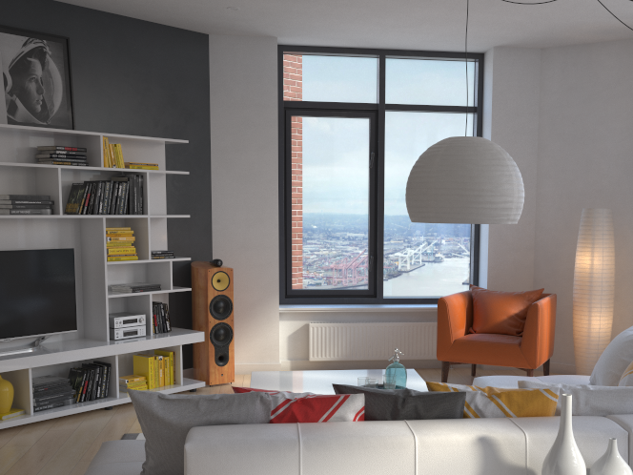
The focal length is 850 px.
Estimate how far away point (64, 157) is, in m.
6.14
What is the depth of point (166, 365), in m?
6.95
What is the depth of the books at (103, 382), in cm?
645.2
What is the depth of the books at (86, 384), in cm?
632.2
